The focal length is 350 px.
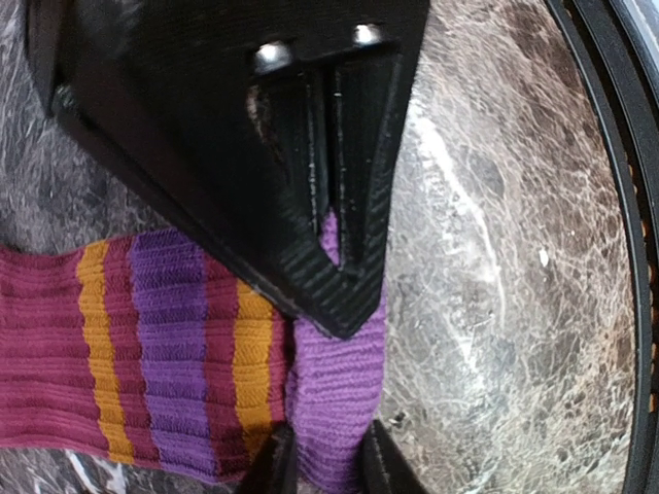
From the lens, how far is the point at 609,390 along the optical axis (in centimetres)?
9.3

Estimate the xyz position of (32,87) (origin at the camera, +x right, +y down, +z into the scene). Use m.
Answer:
(-0.122, -0.068, 0.104)

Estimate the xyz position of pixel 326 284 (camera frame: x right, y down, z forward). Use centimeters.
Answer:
(0.1, 0.7, 6.8)

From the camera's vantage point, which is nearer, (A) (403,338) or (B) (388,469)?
(B) (388,469)

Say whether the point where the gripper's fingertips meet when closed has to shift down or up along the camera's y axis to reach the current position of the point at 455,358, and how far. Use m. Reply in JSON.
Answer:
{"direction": "up", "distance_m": 0.021}

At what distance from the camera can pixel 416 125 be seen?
99 mm

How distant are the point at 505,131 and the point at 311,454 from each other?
11.1 cm

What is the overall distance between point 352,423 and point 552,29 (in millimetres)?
155

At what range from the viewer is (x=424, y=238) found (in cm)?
9.8

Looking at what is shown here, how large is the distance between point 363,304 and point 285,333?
0.077 ft

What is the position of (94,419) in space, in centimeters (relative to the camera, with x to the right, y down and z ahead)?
(-7.5, 5.6, 9.0)

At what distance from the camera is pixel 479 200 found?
0.098 m

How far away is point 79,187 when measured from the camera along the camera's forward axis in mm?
101

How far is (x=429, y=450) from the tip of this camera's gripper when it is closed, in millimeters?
33

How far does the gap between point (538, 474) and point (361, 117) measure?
0.432 feet

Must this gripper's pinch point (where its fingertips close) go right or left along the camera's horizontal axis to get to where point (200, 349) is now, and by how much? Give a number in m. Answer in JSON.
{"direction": "left", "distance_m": 0.035}

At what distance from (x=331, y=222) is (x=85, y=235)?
0.278ft

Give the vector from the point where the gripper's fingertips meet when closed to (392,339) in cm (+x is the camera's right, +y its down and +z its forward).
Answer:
(1.8, -2.8, 0.4)

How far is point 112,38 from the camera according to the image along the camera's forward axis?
0.078 feet

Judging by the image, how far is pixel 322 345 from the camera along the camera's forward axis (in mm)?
82

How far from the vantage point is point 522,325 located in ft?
0.314

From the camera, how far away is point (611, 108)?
0.322 feet

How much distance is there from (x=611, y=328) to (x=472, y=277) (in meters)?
0.063

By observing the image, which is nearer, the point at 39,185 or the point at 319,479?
the point at 319,479
